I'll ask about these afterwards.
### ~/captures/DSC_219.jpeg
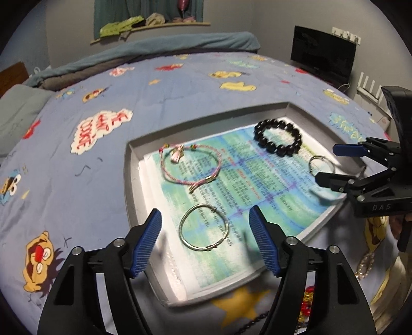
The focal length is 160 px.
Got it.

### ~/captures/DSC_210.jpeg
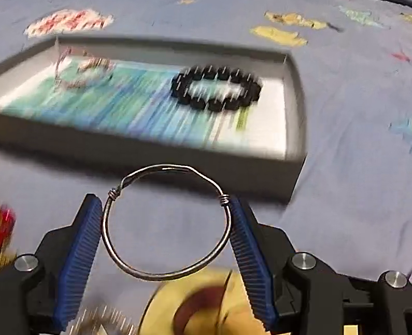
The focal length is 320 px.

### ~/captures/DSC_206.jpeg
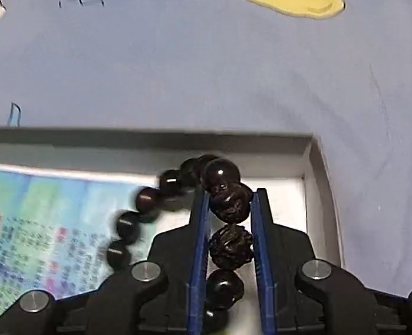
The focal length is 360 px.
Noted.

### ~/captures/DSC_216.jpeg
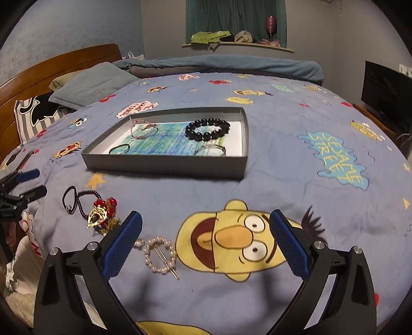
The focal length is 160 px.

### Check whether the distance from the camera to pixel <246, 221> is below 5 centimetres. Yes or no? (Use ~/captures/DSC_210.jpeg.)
no

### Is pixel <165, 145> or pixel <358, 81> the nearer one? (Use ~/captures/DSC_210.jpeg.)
pixel <165, 145>

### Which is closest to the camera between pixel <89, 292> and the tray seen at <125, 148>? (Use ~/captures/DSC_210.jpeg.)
pixel <89, 292>

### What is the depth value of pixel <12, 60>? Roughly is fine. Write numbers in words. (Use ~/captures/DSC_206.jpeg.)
twenty-six centimetres

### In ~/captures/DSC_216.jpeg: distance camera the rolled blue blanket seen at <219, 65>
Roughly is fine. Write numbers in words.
one hundred three centimetres

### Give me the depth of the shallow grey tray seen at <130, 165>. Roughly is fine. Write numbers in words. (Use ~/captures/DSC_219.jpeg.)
seventeen centimetres

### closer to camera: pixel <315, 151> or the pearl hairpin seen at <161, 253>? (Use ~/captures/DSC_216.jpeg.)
the pearl hairpin seen at <161, 253>

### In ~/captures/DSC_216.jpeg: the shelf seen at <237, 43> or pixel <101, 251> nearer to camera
pixel <101, 251>

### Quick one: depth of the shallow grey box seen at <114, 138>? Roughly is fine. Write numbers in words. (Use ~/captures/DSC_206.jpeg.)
seventeen centimetres

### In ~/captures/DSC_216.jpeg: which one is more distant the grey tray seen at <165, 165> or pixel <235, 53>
pixel <235, 53>

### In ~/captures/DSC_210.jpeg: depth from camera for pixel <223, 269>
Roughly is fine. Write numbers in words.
sixteen centimetres

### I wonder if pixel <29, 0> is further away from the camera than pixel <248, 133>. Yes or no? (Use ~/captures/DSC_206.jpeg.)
yes

